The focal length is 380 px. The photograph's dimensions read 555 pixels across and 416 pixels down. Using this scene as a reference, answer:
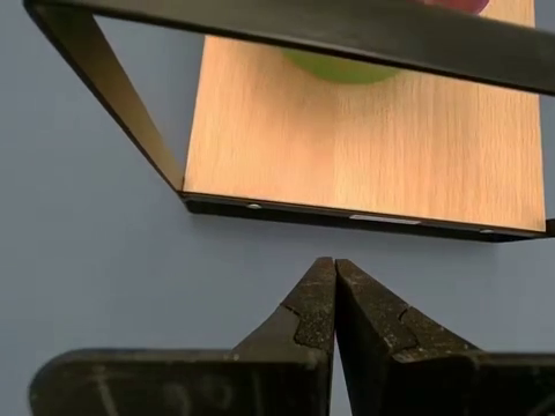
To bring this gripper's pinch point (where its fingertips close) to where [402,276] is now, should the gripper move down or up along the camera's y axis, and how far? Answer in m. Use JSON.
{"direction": "down", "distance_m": 0.026}

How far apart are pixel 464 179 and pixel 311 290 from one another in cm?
16.5

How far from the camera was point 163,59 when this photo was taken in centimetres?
25.3

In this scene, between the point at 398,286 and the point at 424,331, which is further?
the point at 398,286

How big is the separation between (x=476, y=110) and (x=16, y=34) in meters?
0.287

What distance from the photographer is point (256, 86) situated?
0.678ft

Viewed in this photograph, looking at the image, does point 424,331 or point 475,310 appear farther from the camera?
point 475,310

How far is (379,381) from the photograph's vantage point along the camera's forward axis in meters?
0.061

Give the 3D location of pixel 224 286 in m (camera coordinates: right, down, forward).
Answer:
(-0.032, 0.048, 0.231)

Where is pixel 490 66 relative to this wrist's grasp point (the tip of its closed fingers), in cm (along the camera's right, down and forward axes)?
(1.6, -4.2, -5.2)

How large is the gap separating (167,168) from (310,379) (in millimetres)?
125

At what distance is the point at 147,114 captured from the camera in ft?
0.367

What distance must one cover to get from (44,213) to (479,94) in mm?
266

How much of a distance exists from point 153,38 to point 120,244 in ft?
0.450

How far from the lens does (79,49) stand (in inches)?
2.63

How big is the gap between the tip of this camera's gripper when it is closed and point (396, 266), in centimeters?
15.6

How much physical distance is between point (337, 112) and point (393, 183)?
0.050 metres

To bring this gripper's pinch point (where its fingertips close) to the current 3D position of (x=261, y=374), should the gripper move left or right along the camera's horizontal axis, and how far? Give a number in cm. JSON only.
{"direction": "left", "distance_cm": 1.8}

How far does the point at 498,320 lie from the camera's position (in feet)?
0.830

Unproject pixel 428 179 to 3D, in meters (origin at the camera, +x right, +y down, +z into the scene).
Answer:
(0.085, -0.016, 0.207)

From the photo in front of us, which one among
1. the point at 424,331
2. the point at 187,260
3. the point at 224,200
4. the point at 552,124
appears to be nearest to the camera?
the point at 424,331

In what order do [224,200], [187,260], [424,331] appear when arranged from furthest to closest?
1. [187,260]
2. [224,200]
3. [424,331]

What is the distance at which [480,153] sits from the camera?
214 mm

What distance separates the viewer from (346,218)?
242mm

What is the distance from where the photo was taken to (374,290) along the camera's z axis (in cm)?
8.0

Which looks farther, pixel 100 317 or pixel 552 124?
pixel 552 124

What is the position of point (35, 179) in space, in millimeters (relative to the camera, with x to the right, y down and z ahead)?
(-141, -16, 228)
